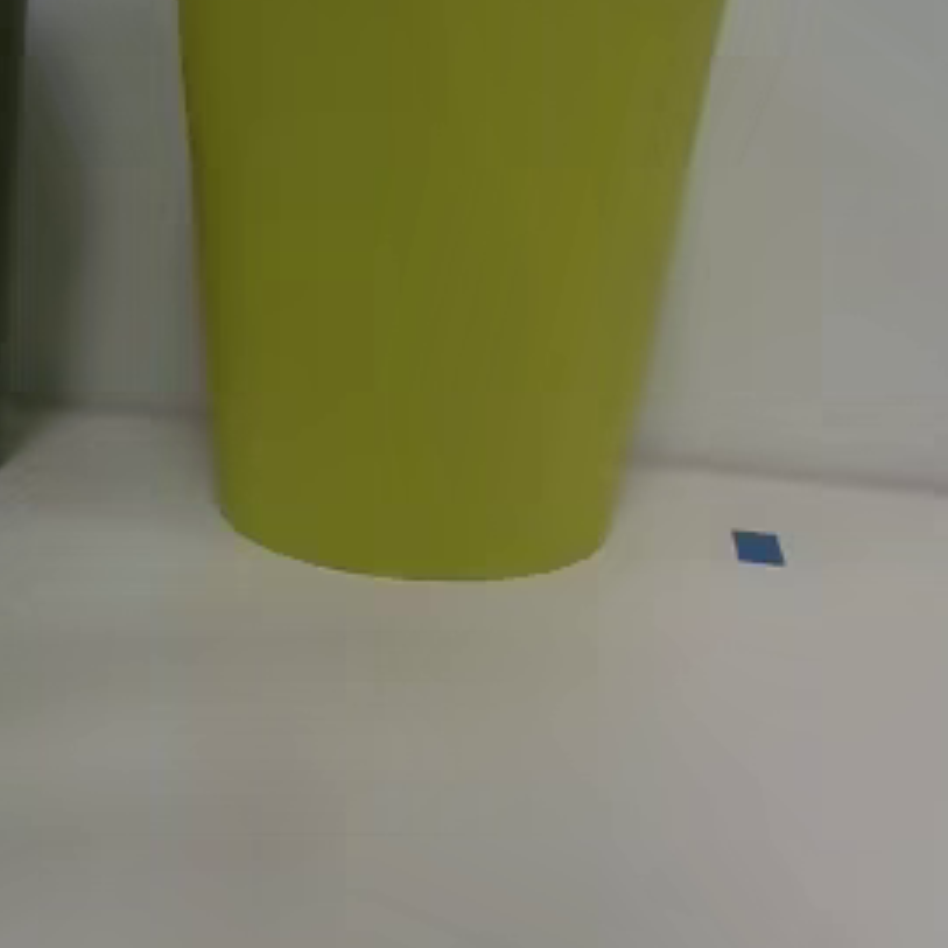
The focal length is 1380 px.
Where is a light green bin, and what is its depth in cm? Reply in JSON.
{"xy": [439, 176], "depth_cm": 43.2}
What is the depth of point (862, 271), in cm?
62.8
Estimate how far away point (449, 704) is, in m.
0.406
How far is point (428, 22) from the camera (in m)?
0.409
